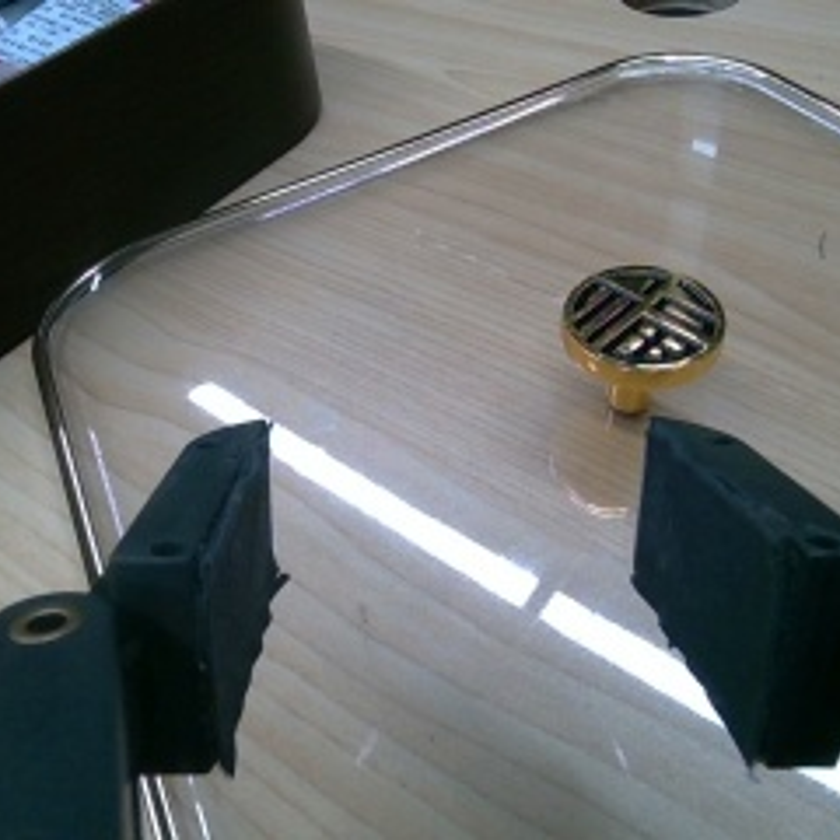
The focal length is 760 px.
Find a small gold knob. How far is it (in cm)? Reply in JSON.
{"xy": [642, 316], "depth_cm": 15.7}
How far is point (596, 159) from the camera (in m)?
0.244
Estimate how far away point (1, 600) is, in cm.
16.5
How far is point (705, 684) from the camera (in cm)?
8.3
